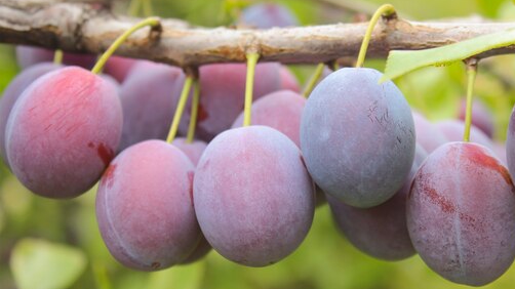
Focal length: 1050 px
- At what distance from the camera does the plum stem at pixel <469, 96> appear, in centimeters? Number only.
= 33.8
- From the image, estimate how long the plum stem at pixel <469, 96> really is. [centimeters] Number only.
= 2.7
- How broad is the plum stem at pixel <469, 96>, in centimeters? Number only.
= 0.2
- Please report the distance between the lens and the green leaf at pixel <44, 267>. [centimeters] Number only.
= 51.1
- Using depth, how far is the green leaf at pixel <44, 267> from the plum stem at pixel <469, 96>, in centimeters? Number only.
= 26.2
